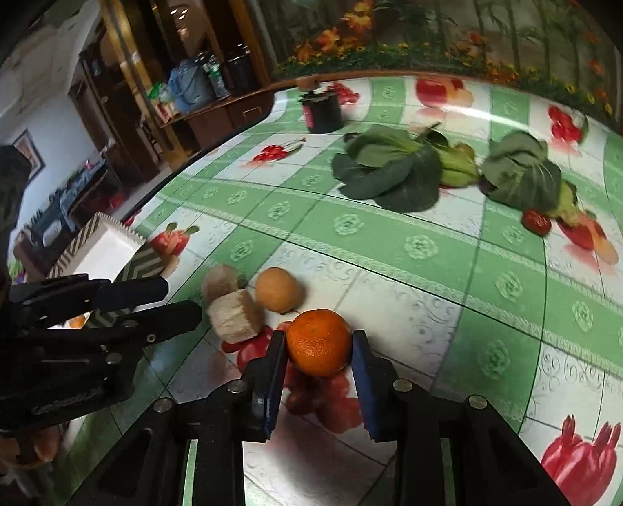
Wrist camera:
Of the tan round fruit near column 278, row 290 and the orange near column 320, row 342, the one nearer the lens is the orange.
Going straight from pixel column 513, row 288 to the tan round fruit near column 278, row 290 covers 146mm.
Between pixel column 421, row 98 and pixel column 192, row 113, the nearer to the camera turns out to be pixel column 421, row 98.
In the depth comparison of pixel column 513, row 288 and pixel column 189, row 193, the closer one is pixel column 513, row 288.
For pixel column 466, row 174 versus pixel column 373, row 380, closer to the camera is pixel column 373, row 380.
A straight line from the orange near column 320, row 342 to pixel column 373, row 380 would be 31mm long.
